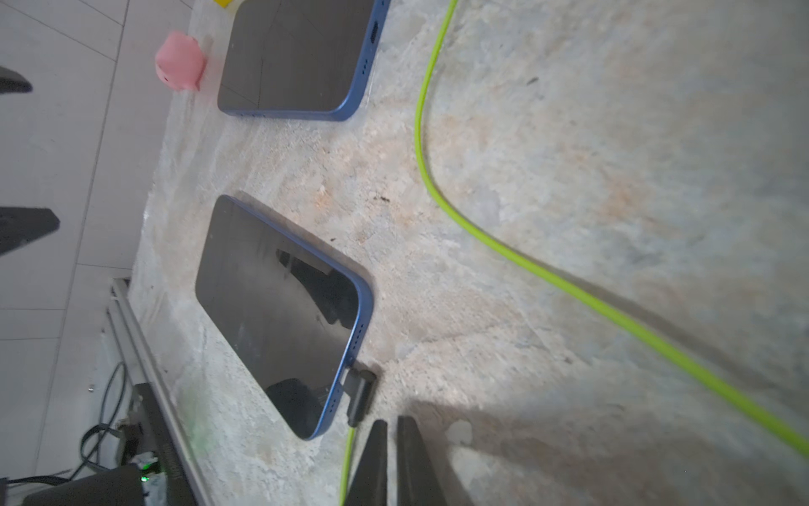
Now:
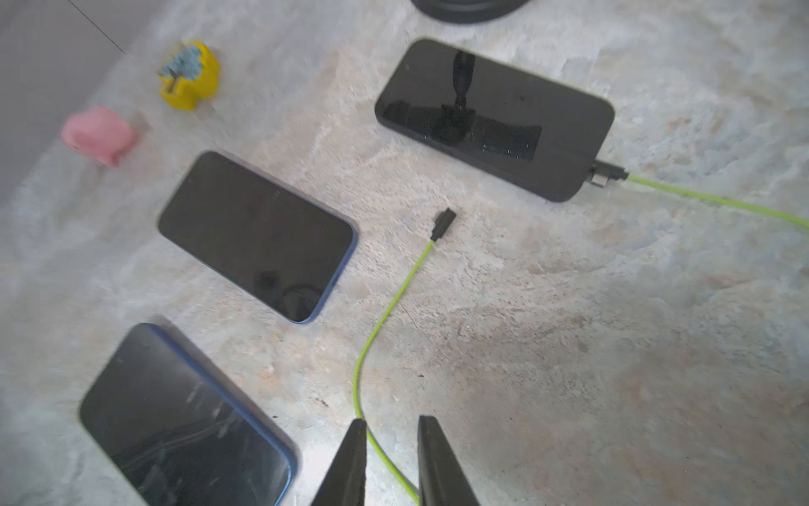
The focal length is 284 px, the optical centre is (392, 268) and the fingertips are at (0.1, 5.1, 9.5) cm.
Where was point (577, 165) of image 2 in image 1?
out of view
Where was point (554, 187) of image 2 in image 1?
out of view
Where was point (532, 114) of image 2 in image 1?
out of view
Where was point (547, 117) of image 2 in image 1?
out of view
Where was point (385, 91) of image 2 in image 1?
out of view
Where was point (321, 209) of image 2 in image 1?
out of view
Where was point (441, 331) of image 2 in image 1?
out of view
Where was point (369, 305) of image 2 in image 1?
[425, 40]
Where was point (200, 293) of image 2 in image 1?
[258, 151]
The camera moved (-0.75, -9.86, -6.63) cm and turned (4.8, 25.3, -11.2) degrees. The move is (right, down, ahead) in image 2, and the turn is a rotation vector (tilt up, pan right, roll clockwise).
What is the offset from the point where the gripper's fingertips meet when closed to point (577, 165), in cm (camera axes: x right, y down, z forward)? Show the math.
In image 1: out of view, so can't triangulate
Estimated depth: about 17.5 cm
Right of the camera: about 11.5 cm
Down from the camera: about -5.9 cm
From the fingertips = (right, down, depth) - fingertips = (11.5, -5.9, 17.5) - (0.1, 5.1, 9.5) = (11.4, -11.0, 8.0) cm
Is that point where the fingertips would close? no
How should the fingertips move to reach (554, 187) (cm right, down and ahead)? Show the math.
In image 1: out of view, so can't triangulate
Estimated depth: about 17.5 cm
Right of the camera: about 10.1 cm
Down from the camera: about -4.7 cm
From the fingertips = (right, down, depth) - fingertips = (10.1, -4.7, 17.5) - (0.1, 5.1, 9.5) = (10.0, -9.8, 8.0) cm
Is that point where the fingertips would close? no
